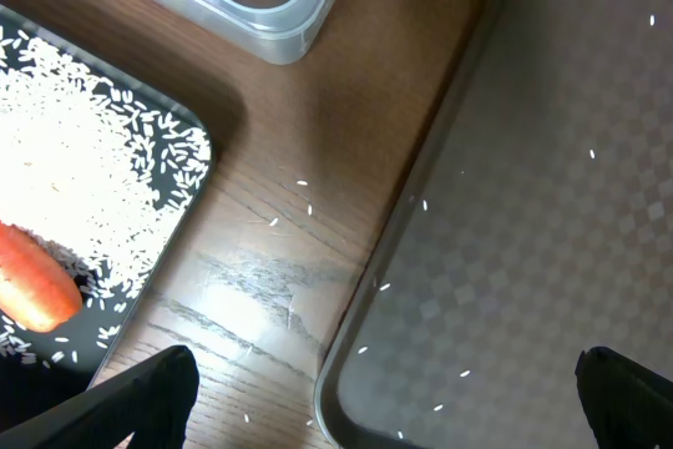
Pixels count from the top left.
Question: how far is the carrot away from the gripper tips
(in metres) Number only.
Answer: 0.214

